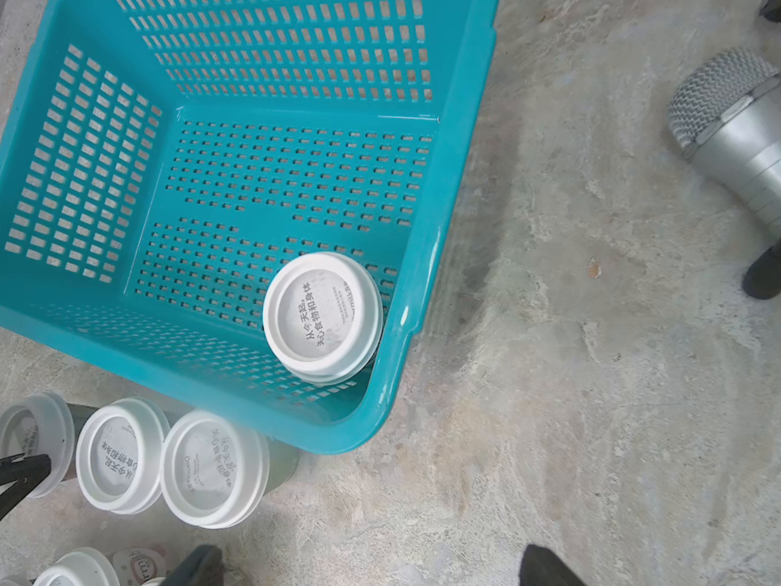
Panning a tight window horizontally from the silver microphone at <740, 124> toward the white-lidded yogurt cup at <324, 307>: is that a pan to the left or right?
left
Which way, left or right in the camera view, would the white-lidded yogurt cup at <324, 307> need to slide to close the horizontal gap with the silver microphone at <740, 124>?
right
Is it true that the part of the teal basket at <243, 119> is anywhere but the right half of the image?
yes
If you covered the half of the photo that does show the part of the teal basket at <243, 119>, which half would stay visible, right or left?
right
